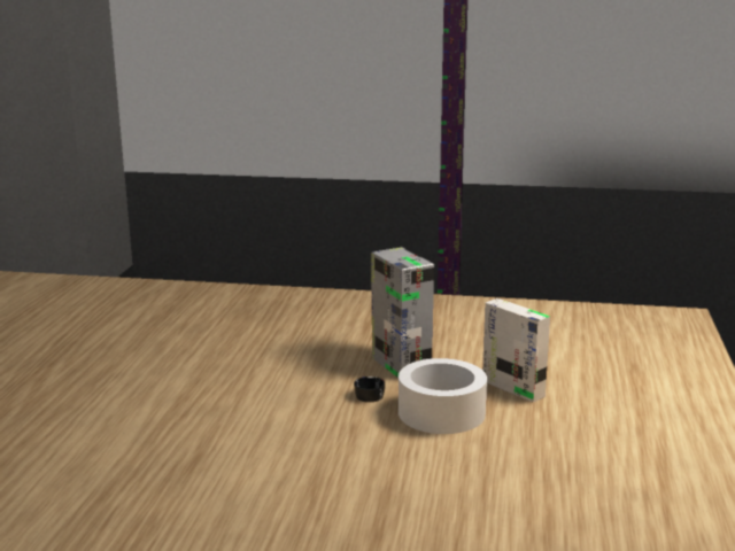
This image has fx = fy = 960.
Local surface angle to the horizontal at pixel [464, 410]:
90 degrees
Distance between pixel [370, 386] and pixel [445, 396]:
14.7 cm
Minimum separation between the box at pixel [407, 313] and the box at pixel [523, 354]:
6.7 cm
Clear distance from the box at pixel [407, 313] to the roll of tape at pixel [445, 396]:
4.9 cm
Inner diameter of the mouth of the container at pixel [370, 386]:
3.5 cm
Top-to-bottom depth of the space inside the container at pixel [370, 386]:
1.6 cm
